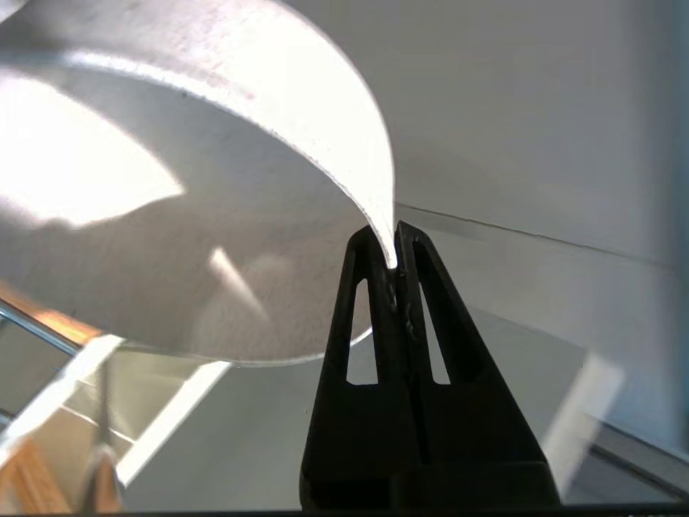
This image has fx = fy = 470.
**Question:** What is the depth value of the spot at pixel (78, 412)?
[A] 30.6 cm [B] 48.3 cm
**Answer:** [A] 30.6 cm

**Question:** how far away is the spot at pixel (179, 393) from the camera in this shot
[A] 51.9 cm [B] 17.9 cm [C] 30.5 cm
**Answer:** [C] 30.5 cm

**Question:** Tell me the distance from the viewpoint to the spot at pixel (293, 448).
[A] 32.6 cm [B] 58.4 cm
**Answer:** [A] 32.6 cm

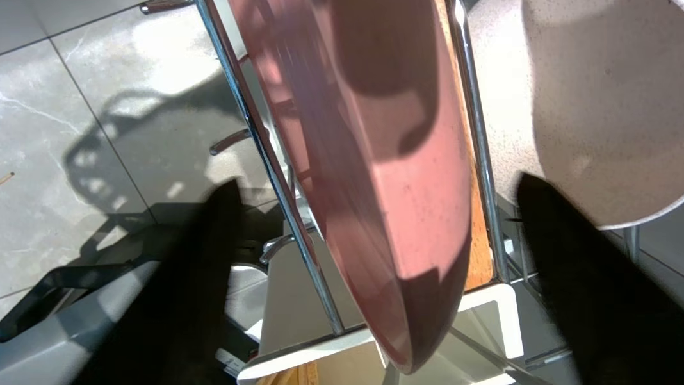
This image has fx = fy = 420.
**Question:** What is the depth value of the spot at pixel (100, 219)?
[A] 138.0 cm [B] 78.9 cm
**Answer:** [B] 78.9 cm

**Question:** how far away is the spot at pixel (108, 288) from the camera in this shot
[A] 58.0 cm [B] 124.4 cm [C] 267.0 cm
**Answer:** [A] 58.0 cm

**Question:** Tell me the distance from the viewpoint to the spot at pixel (206, 174).
[A] 167.2 cm [B] 77.2 cm [C] 362.0 cm [D] 783.9 cm
**Answer:** [B] 77.2 cm

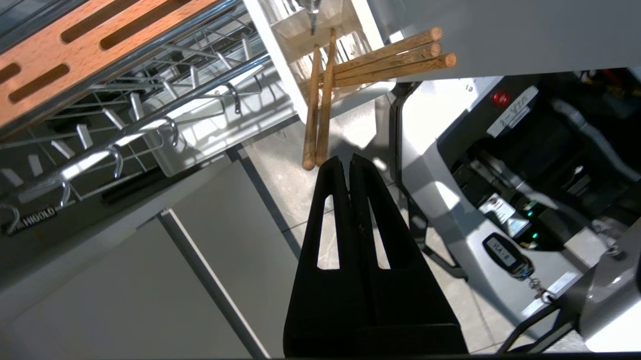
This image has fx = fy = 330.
**Question:** What is the depth value of the slotted wooden strip @ (73, 53)?
[A] 4.3 cm [B] 25.3 cm [C] 7.8 cm [D] 14.0 cm
**Answer:** [B] 25.3 cm

**Question:** how far away is the caddy @ (273, 42) from the camera in this shot
[A] 12.8 cm [B] 24.0 cm
**Answer:** [B] 24.0 cm

**Question:** Tell me the distance from the viewpoint to the spot at pixel (138, 331).
[A] 108.6 cm [B] 34.7 cm [C] 61.4 cm
**Answer:** [B] 34.7 cm

